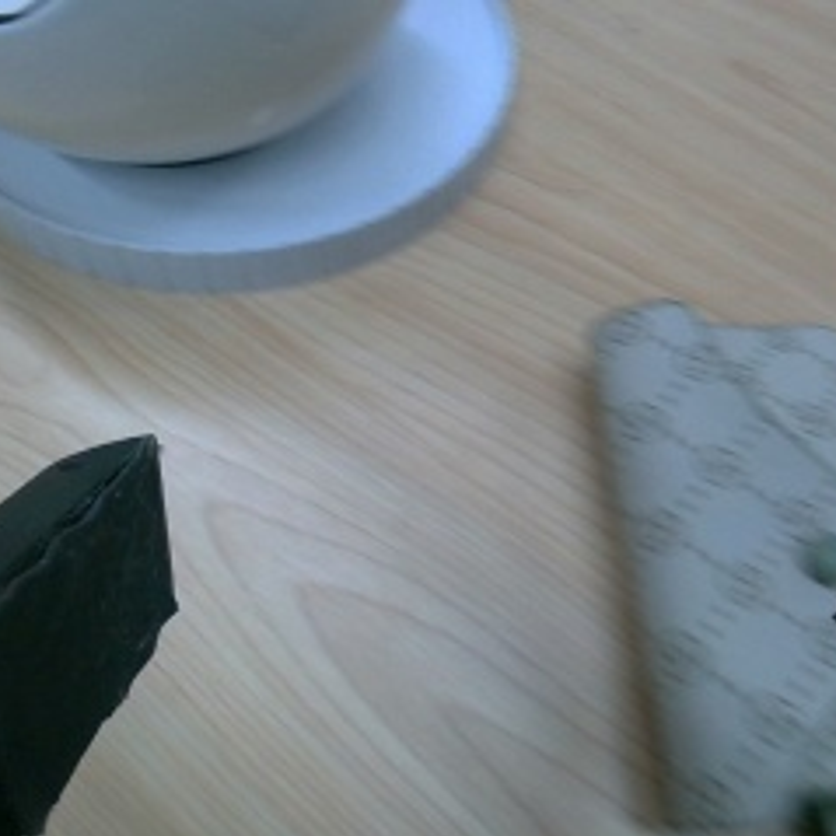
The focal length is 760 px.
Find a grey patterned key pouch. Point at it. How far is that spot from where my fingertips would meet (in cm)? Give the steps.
Where the fingertips would meet: pixel (499, 463), depth ≈ 11.2 cm
Grey patterned key pouch: pixel (792, 725), depth ≈ 12.9 cm
Ahead = object depth - fingertip depth = 12.9 - 11.2 = 1.7 cm
Right of the fingertips ≈ 5.1 cm
Down from the fingertips ≈ 4.6 cm
Straight-line distance = sqrt(ahead^2 + right^2 + down^2) = sqrt(1.7^2 + 5.1^2 + 4.6^2) = 7.1 cm
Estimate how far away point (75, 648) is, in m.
0.071
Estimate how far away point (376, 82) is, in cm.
21.6
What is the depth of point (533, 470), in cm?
17.7
